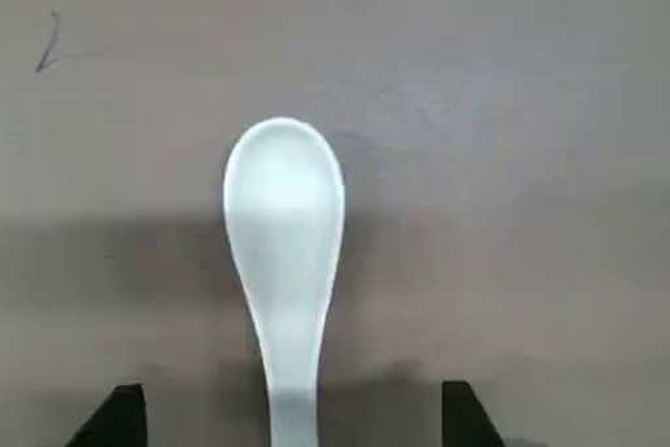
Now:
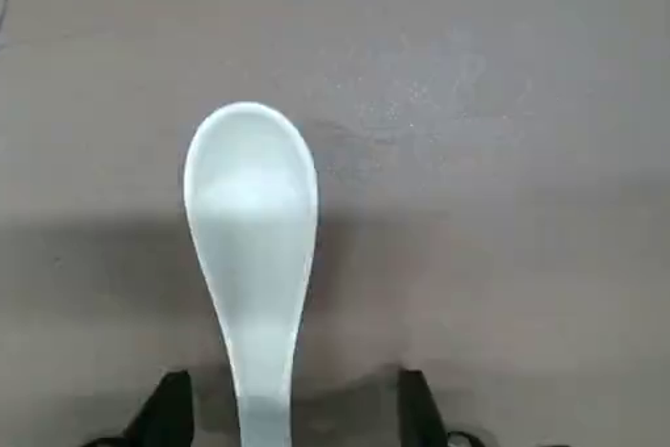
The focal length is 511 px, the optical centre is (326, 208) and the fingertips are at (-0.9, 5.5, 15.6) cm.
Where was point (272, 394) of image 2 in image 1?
[301, 384]
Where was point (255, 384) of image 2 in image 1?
[285, 374]
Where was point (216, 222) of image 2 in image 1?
[250, 226]
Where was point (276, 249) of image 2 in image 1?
[305, 249]
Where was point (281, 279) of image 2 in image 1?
[311, 276]
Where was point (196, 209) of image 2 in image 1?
[233, 215]
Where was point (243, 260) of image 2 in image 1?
[275, 260]
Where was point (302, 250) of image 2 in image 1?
[331, 250]
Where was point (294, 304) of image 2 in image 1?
[323, 299]
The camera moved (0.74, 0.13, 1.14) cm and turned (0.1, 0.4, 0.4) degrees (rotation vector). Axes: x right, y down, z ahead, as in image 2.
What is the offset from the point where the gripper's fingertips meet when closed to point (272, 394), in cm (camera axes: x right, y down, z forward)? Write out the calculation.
Same point in image 1: (301, 384)
Lens distortion: small
Corrected for the turn = (301, 384) rotated by (-0.1, -0.4, -0.4) degrees = (299, 385)
Parallax in x = 299 - 272 = 27 px
Pixels from centre = 299 - 326 = -27 px
Depth = (focal length · move right - pixels from centre · move ahead) / parallax = (511 · 0.74 - (-27) · 1.14) / 27 = (378.14 - (-30.78)) / 27 = 408.92 / 27 = 15.1 cm
Right of the camera = (x - centre x) · depth / focal length = (272 - 326) · 15.1 / 511 = -1.6 cm
Down from the camera = (y - centre y) · depth / focal length = (394 - 208) · 15.1 / 511 = 5.5 cm
Offset = (right, down, depth) - fingertips = (-1.6, 5.5, 15.1) - (-0.9, 5.5, 15.6) = (-0.7, 0.0, -0.5) cm
Would the fingertips close on that exact spot? yes
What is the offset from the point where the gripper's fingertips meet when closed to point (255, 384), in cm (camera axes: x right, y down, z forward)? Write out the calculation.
Same point in image 1: (285, 374)
Lens distortion: small
Corrected for the turn = (285, 374) rotated by (-0.1, -0.4, -0.4) degrees = (283, 375)
Parallax in x = 283 - 255 = 28 px
Pixels from centre = 283 - 326 = -43 px
Depth = (focal length · move right - pixels from centre · move ahead) / parallax = (511 · 0.74 - (-43) · 1.14) / 28 = (378.14 - (-49.02)) / 28 = 427.16 / 28 = 15.3 cm
Right of the camera = (x - centre x) · depth / focal length = (255 - 326) · 15.3 / 511 = -2.1 cm
Down from the camera = (y - centre y) · depth / focal length = (384 - 208) · 15.3 / 511 = 5.3 cm
Offset = (right, down, depth) - fingertips = (-2.1, 5.3, 15.3) - (-0.9, 5.5, 15.6) = (-1.2, -0.2, -0.3) cm
Would the fingertips close on that exact spot? yes
